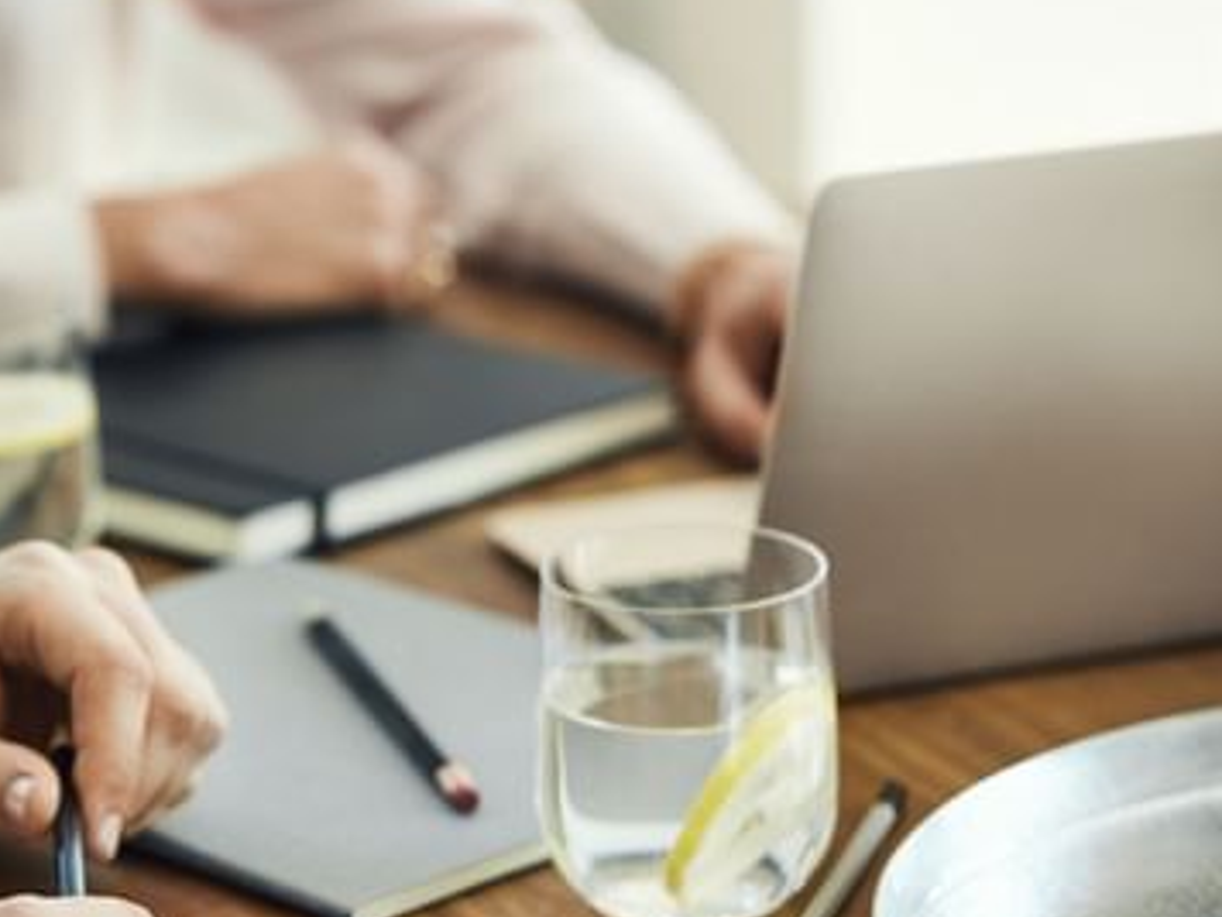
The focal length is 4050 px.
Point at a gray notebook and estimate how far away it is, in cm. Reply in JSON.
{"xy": [338, 760], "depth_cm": 108.5}
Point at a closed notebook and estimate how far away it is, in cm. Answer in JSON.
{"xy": [341, 427], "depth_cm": 134.6}
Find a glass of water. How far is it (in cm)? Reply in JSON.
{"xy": [688, 722], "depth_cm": 101.7}
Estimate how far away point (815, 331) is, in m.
1.075
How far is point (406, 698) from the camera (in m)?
1.115
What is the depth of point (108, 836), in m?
1.019
